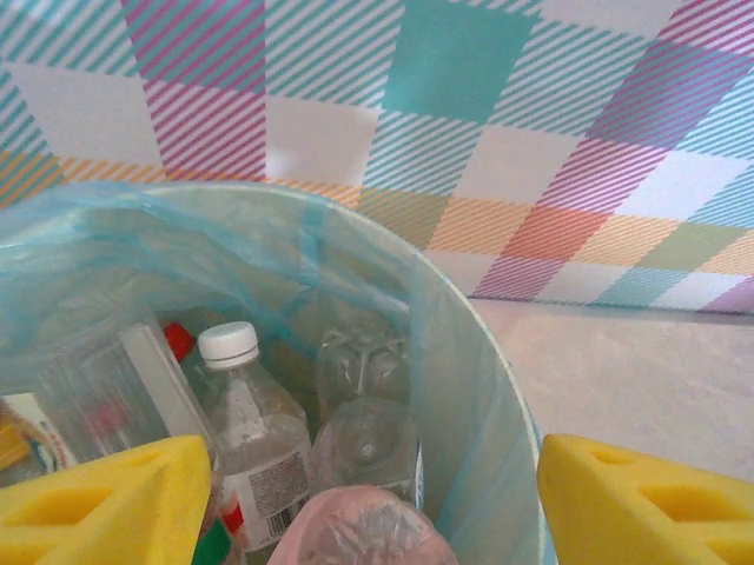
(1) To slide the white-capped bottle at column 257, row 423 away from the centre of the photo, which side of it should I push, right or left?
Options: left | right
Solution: right
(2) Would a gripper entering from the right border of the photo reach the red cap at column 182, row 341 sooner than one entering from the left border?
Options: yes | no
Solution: no
